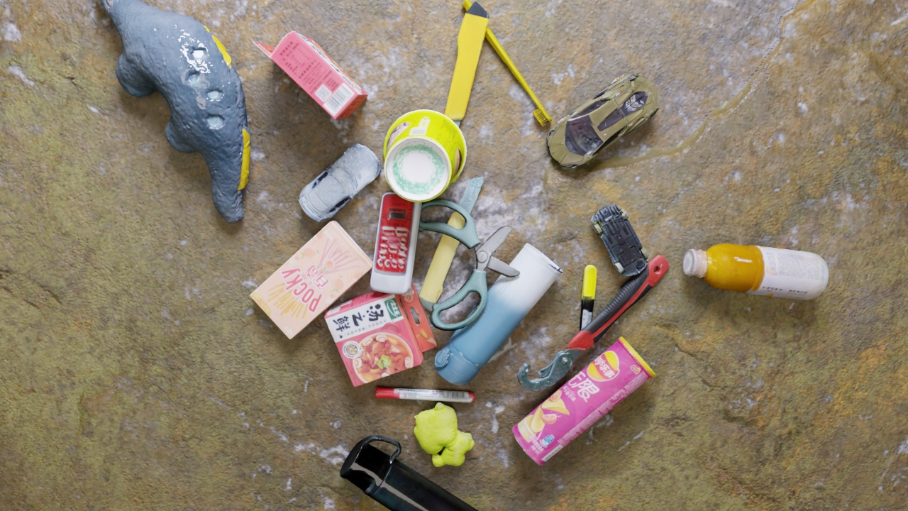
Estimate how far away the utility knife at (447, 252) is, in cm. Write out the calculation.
Edges: (474, 177), (424, 308)
True size parallel to the image plane ~ 19.3 cm
Size in pixels = sqrt((474 - 424)**2 + (308 - 177)**2) = 140 px
Focal length ~ 650 px
Depth = focal length * true size / size in pixels = 650 * 19.3 / 140 = 89.6 cm
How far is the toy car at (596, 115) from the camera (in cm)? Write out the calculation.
Edges: (551, 157), (652, 85)
True size parallel to the image plane ~ 16.5 cm
Size in pixels = sqrt((652 - 551)**2 + (157 - 85)**2) = 124 px
Depth = focal length * true size / size in pixels = 650 * 16.5 / 124 = 86.5 cm
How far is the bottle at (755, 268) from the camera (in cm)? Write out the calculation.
Edges: (683, 261), (828, 279)
True size parallel to the image plane ~ 20.3 cm
Size in pixels = sqrt((828 - 683)**2 + (279 - 261)**2) = 146 px
Depth = focal length * true size / size in pixels = 650 * 20.3 / 146 = 90.4 cm
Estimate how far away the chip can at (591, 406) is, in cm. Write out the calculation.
Edges: (523, 451), (640, 356)
True size parallel to the image plane ~ 21.7 cm
Size in pixels = sqrt((640 - 523)**2 + (451 - 356)**2) = 151 px
Depth = focal length * true size / size in pixels = 650 * 21.7 / 151 = 93.4 cm
